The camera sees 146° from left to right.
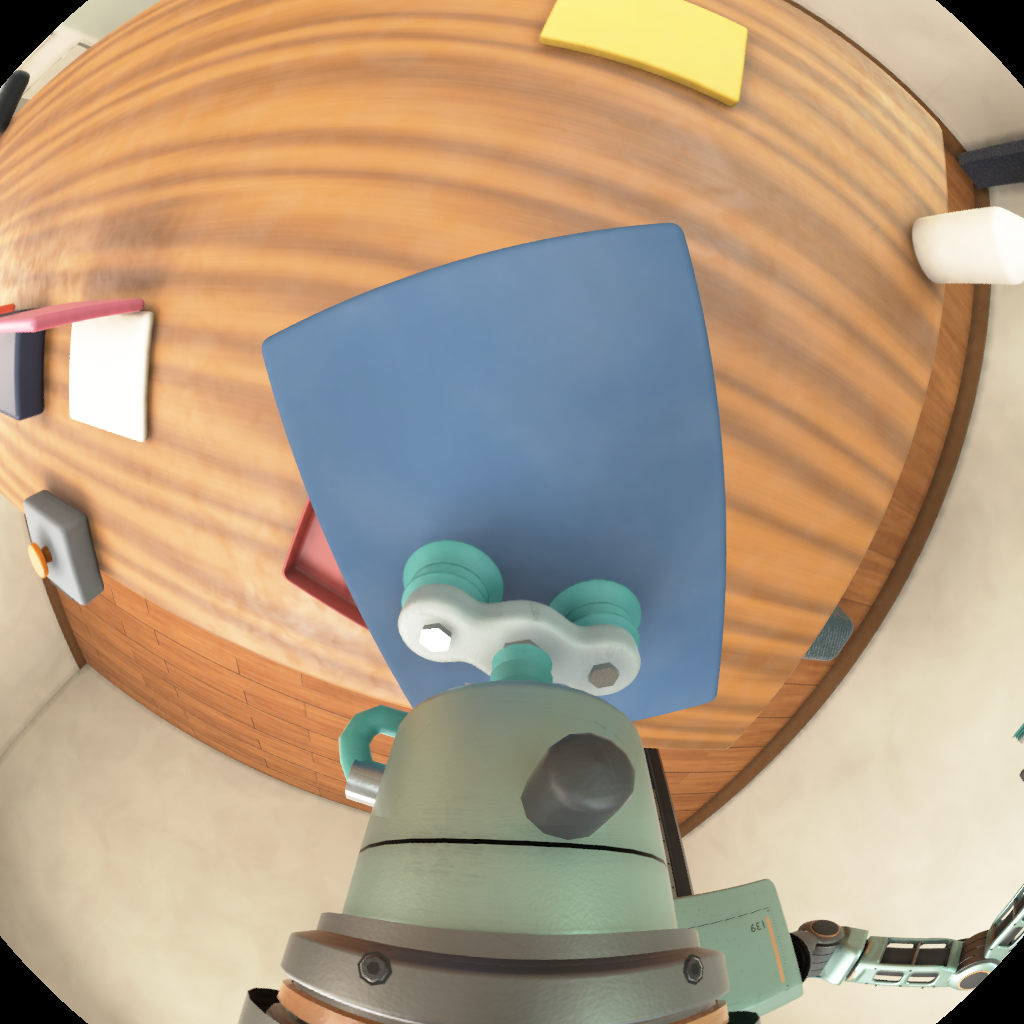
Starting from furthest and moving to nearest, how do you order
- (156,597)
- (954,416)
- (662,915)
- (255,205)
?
(954,416) > (156,597) > (255,205) > (662,915)

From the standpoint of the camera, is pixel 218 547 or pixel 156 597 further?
pixel 156 597

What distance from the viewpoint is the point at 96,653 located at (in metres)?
1.705

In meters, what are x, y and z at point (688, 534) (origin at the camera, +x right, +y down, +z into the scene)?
(0.054, 0.007, 0.116)

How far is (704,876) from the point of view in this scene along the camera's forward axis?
1512 mm

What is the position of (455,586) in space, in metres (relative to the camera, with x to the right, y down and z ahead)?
(-0.016, 0.021, 0.109)

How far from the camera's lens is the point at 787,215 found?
198 mm

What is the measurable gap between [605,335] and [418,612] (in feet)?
0.286

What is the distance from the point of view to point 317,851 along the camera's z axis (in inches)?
62.83

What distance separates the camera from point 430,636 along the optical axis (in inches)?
3.96

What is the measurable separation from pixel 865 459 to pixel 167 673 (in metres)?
2.920

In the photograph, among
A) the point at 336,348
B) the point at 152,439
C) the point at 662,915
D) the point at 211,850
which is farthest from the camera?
the point at 211,850

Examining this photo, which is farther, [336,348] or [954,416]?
[954,416]

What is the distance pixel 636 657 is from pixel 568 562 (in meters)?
0.035

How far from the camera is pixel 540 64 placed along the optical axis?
0.163 meters

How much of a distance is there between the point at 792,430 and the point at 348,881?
9.180ft

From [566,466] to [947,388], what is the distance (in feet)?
6.627

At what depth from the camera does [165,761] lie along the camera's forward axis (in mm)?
1606

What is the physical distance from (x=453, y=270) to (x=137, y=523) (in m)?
0.483

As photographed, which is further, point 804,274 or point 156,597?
point 156,597

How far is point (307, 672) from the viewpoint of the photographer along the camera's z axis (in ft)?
1.241

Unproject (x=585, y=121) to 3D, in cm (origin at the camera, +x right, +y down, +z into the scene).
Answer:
(5.2, -27.8, 18.5)

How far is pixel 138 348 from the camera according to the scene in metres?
0.237
